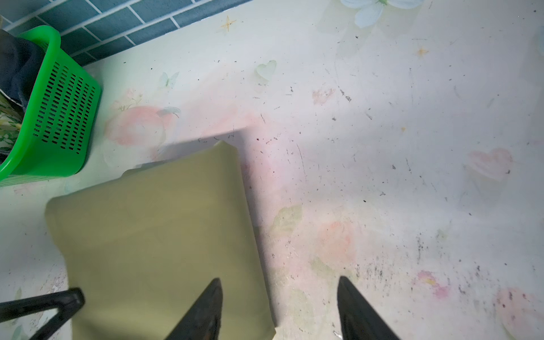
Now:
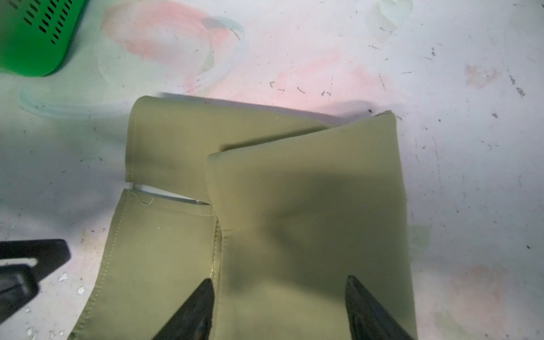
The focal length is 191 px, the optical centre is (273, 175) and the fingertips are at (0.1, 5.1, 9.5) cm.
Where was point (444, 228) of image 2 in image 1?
[310, 203]
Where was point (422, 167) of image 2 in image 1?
[292, 166]
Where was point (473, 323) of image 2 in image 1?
[335, 262]
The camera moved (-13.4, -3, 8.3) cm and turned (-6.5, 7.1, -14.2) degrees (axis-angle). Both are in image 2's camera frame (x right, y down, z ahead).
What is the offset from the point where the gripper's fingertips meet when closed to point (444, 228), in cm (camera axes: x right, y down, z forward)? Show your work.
In image 1: (310, 203)
Lens distortion: small
With the camera's turn undone = (310, 203) rotated by (6.5, -7.1, 14.2) degrees = (281, 186)
Disparity in x = 281 - 444 = -163 px
Pixels from centre = 281 - 273 = 8 px
Depth = (focal length * move right - pixels from centre * move ahead) / disparity = (191 * (-13.4) - 8 * 8.3) / (-163) = (-2559.4 - 66.4) / (-163) = -2625.8 / (-163) = 16.1 cm
Right of the camera ≈ 14.4 cm
Down from the camera ≈ 4.2 cm
Offset = (right, down, depth) - fingertips = (14.4, 4.2, 16.1) - (0.1, 5.1, 9.5) = (14.3, -0.9, 6.6) cm
Between the fingers? no
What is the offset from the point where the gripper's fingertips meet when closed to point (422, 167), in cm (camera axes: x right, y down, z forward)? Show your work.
In image 1: (292, 166)
Lens distortion: small
With the camera's turn undone = (292, 166) rotated by (6.5, -7.1, 14.2) degrees = (273, 146)
Disparity in x = 273 - 422 = -149 px
Pixels from centre = 273 - 273 = 0 px
Depth = (focal length * move right - pixels from centre * move ahead) / disparity = (191 * (-13.4) - 0 * 8.3) / (-149) = (-2559.4 - 0) / (-149) = -2559.4 / (-149) = 17.2 cm
Right of the camera = (x - centre x) * depth / focal length = (422 - 273) * 17.2 / 191 = 13.4 cm
Down from the camera = (y - centre y) * depth / focal length = (167 - 175) * 17.2 / 191 = -0.7 cm
Offset = (right, down, depth) - fingertips = (13.4, -0.7, 17.2) - (0.1, 5.1, 9.5) = (13.3, -5.8, 7.7) cm
Between the fingers? no
